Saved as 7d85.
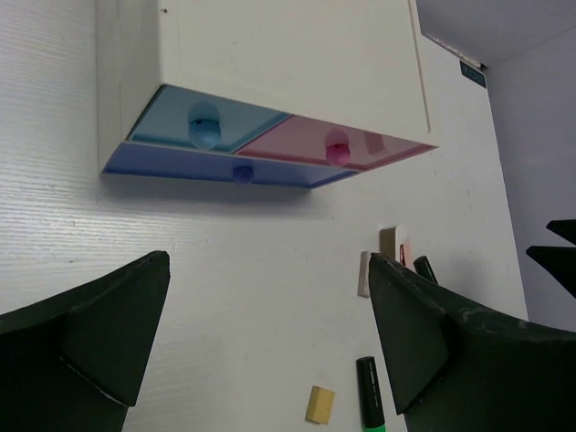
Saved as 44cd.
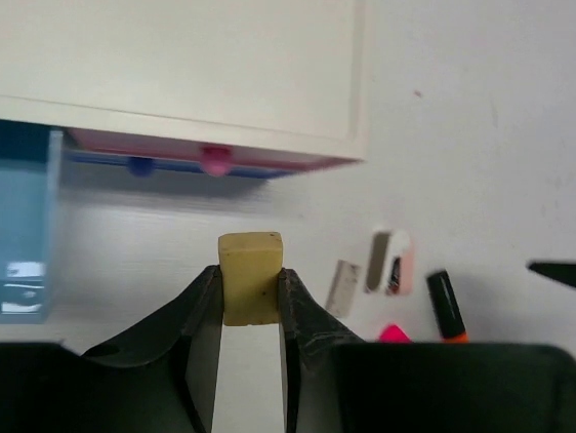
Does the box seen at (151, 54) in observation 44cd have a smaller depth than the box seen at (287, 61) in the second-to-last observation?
yes
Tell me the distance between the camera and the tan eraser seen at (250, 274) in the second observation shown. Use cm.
13.7
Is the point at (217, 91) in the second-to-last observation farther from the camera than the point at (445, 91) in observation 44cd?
no
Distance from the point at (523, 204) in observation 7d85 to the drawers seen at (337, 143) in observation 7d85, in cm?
69.0
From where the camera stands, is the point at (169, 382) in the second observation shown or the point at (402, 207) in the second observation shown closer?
point at (169, 382) in the second observation shown
